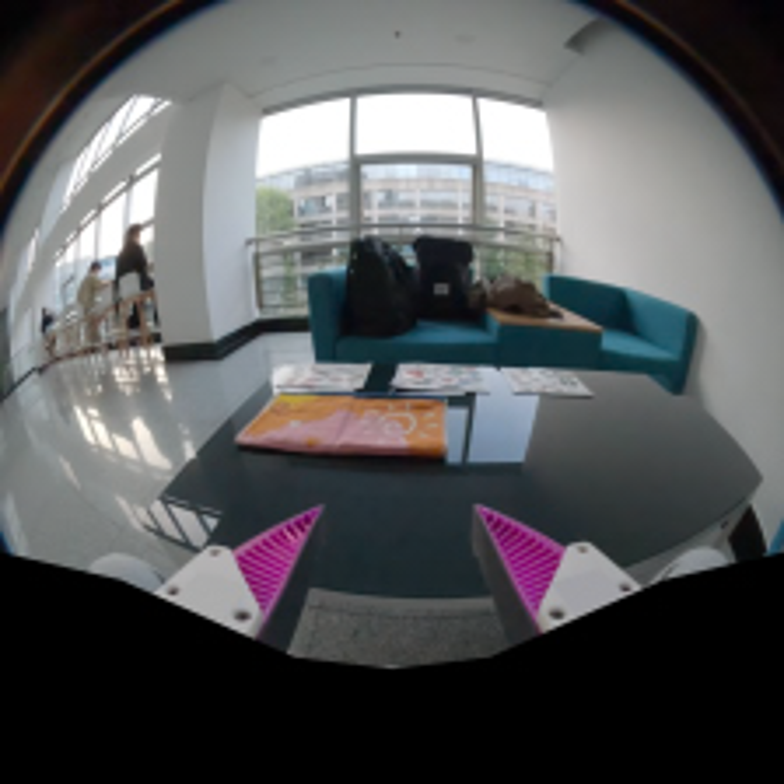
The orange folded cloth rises 16mm from the table.
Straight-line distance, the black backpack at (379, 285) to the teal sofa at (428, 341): 268mm.
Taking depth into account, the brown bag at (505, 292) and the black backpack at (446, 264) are 415mm apart.
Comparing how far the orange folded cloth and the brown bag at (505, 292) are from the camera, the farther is the brown bag.
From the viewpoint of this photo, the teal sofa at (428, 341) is 1095mm away.
